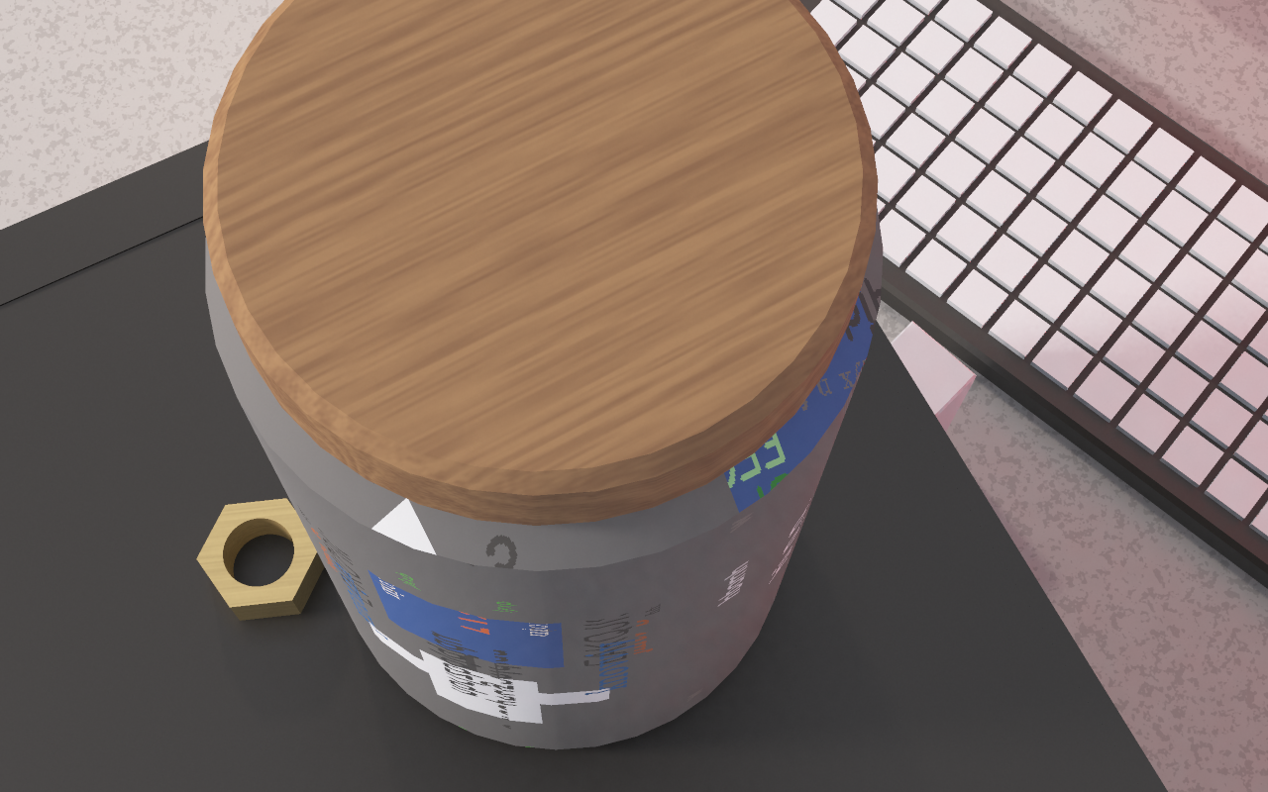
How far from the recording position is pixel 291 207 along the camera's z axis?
7.83 inches

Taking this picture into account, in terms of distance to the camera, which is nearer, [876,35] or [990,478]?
[990,478]

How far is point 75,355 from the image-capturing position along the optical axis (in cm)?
34.7

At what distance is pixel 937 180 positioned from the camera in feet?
2.231

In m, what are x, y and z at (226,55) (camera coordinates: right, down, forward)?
(-0.161, -0.134, 0.710)

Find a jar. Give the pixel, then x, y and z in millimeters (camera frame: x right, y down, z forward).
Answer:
[546,330], at (-9, -7, 194)

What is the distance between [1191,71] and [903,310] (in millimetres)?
163

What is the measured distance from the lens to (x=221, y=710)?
1.061ft

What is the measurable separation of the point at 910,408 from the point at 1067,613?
315 mm

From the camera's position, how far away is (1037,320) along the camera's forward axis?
0.658 m

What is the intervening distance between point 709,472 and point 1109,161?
0.522m

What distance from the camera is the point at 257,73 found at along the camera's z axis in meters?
0.205

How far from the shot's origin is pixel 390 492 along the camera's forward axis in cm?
20.4

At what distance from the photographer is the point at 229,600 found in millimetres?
320

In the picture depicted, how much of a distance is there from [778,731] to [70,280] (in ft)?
0.533

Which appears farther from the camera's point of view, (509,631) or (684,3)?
(509,631)

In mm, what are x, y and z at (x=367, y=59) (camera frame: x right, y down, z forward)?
(-31, -39, 206)

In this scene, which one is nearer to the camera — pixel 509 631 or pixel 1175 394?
pixel 509 631
